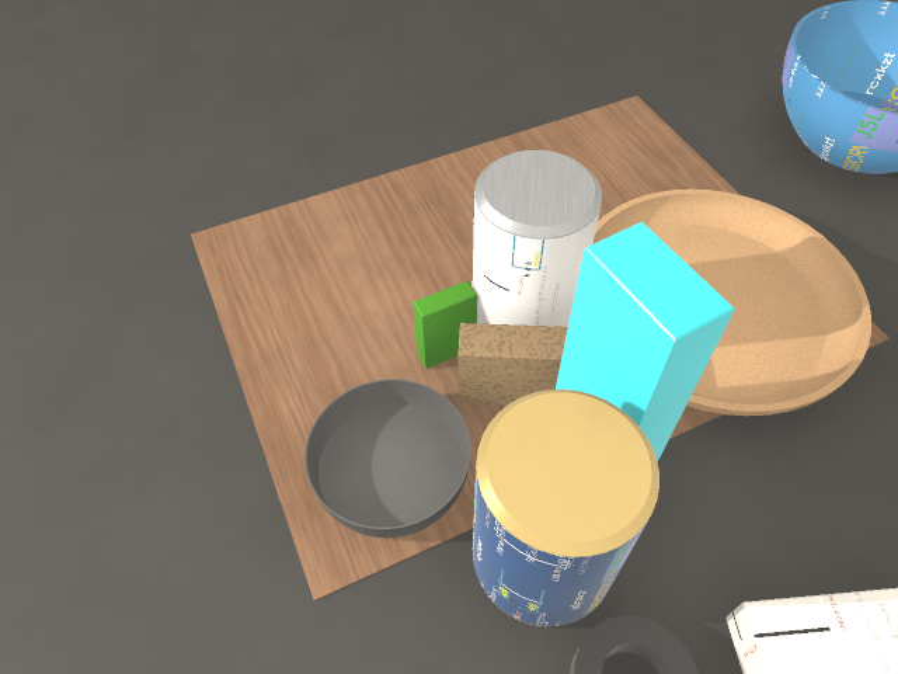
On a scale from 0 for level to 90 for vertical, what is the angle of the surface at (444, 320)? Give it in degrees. 90
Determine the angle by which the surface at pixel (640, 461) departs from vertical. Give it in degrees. 90
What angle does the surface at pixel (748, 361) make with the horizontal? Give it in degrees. 0
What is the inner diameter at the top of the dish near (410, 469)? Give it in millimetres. 89
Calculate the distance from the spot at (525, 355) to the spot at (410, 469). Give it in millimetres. 92
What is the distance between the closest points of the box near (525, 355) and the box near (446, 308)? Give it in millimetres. 12
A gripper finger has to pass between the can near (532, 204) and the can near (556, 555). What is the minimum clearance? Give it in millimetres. 80
